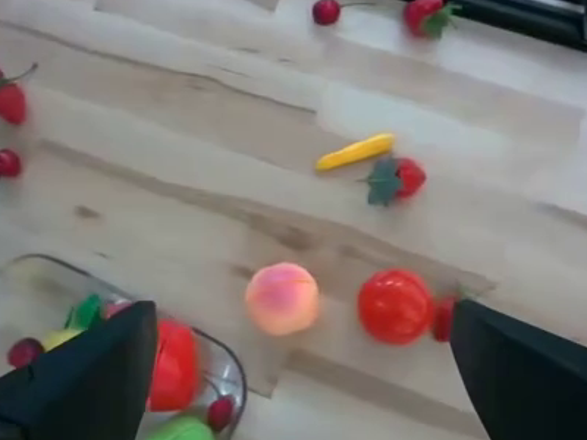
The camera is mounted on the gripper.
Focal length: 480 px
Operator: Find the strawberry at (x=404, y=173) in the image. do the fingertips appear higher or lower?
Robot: The fingertips are lower in the image.
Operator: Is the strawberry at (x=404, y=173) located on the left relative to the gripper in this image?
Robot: no
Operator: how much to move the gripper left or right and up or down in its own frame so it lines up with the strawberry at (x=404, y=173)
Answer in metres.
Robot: It's 0.088 m to the right and 0.024 m down in the gripper's frame.
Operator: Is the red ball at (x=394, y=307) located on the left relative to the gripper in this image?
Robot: no
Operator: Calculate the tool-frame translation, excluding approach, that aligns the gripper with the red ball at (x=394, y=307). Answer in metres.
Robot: To center the red ball at (x=394, y=307) on the tool axis, the gripper moves 0.074 m to the right and 0.105 m down.
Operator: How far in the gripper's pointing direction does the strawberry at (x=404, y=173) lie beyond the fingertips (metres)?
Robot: I'd say 0.258 m.
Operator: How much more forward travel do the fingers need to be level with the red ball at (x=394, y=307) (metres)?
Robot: 0.200 m more.
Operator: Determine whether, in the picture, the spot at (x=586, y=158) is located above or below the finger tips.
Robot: In the picture, the spot at (x=586, y=158) is above the finger tips.
